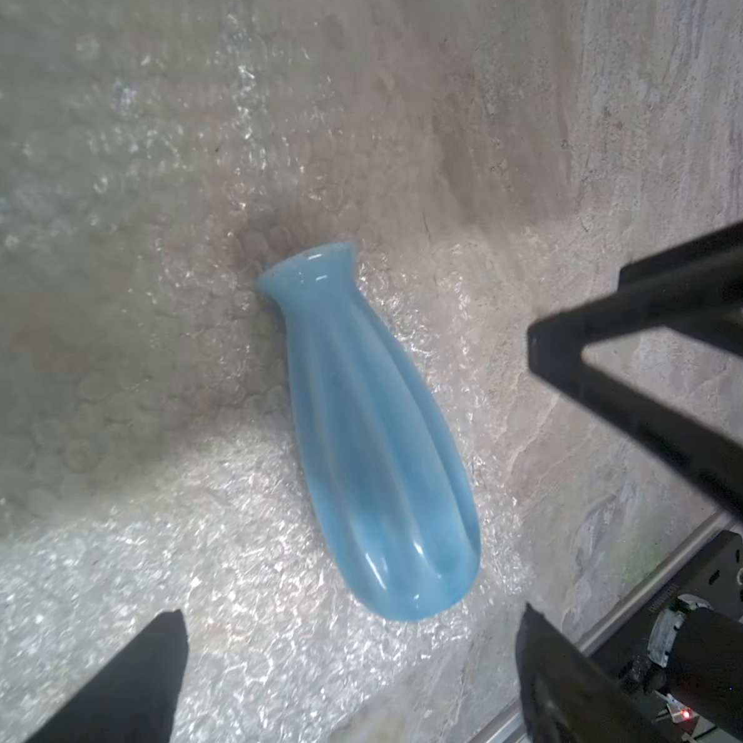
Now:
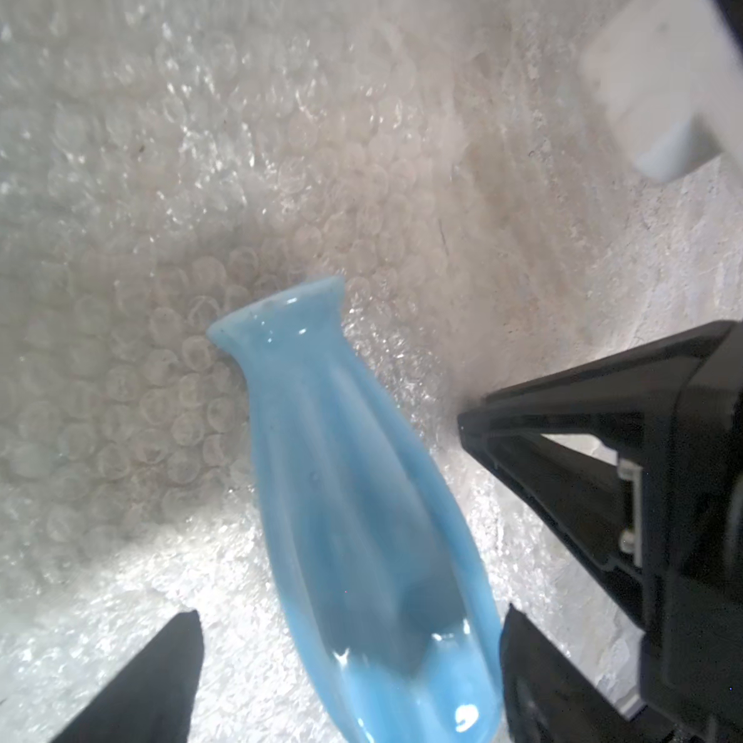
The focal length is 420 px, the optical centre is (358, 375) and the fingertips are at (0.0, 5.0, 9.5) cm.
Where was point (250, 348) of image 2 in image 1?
[289, 289]
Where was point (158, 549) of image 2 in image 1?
[212, 455]
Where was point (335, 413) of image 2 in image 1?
[355, 341]
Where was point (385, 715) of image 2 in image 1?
[390, 562]
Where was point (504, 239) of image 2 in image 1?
[474, 232]
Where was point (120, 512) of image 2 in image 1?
[185, 422]
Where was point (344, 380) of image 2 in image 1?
[361, 317]
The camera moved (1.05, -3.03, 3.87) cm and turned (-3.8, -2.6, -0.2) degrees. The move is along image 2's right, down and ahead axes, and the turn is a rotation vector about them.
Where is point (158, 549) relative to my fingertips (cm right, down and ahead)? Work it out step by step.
In image 1: (212, 455)
Lens distortion: small
Corrected for the turn = (212, 455) rotated by (3.8, 2.6, 0.2) degrees = (234, 425)
Parallax in y = 425 - 549 = -124 px
Pixels from centre = 425 - 375 = 50 px
Depth = (focal length · move down - pixels from centre · move ahead) / parallax = (420 · (-3.03) - 50 · 3.87) / (-124) = (-1272.6 - 193.5) / (-124) = -1466.1 / (-124) = 11.8 cm
Right of the camera ≈ -5.6 cm
Down from the camera ≈ 4.6 cm
From the fingertips = (right, down, depth) - fingertips = (-5.6, 4.6, 11.8) - (0.0, 5.0, 9.5) = (-5.6, -0.4, 2.3) cm
Between the fingers? no
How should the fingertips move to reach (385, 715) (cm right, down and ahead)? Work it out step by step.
In image 1: (390, 562)
Lens distortion: small
Corrected for the turn = (390, 562) rotated by (3.8, 2.6, 0.2) degrees = (408, 530)
Parallax in y = 530 - 715 = -185 px
Pixels from centre = 530 - 375 = 155 px
Depth = (focal length · move down - pixels from centre · move ahead) / parallax = (420 · (-3.03) - 155 · 3.87) / (-185) = (-1272.6 - 599.85) / (-185) = -1872.45 / (-185) = 10.1 cm
Right of the camera ≈ 0.6 cm
Down from the camera ≈ 7.7 cm
From the fingertips = (right, down, depth) - fingertips = (0.6, 7.7, 10.1) - (0.0, 5.0, 9.5) = (0.6, 2.7, 0.6) cm
Between the fingers? no
